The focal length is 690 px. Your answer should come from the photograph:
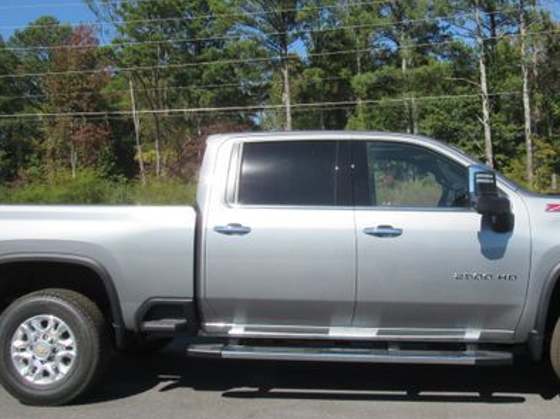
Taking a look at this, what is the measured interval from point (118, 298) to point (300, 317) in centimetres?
137

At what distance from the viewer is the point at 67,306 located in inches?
209

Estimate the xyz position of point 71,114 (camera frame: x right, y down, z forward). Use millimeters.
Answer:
(-17767, -8194, 60036)

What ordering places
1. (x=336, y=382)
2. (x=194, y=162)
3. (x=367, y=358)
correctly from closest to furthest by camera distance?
1. (x=367, y=358)
2. (x=336, y=382)
3. (x=194, y=162)

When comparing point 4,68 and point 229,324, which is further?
point 4,68

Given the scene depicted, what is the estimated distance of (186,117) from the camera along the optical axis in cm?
6049

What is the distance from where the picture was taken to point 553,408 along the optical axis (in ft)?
16.4

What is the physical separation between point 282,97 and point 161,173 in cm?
1366

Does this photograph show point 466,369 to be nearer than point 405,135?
No

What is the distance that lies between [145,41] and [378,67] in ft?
64.8

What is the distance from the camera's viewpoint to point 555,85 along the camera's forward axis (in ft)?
145

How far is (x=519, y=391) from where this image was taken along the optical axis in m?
5.46

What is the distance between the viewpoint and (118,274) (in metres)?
5.26

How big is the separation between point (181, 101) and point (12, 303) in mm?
55069

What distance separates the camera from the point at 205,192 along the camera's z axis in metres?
5.35

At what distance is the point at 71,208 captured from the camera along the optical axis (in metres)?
5.40

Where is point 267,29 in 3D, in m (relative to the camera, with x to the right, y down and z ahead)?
(-0.92, -13.85, 52.32)

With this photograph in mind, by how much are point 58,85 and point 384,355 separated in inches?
2335

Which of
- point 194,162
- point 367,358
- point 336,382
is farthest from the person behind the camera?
point 194,162

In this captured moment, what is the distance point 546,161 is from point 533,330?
3993cm

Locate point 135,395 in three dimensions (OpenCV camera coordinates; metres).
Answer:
(-1.14, 1.47, 5.64)

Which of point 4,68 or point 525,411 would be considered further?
point 4,68

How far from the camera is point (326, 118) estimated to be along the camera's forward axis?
54.9 metres
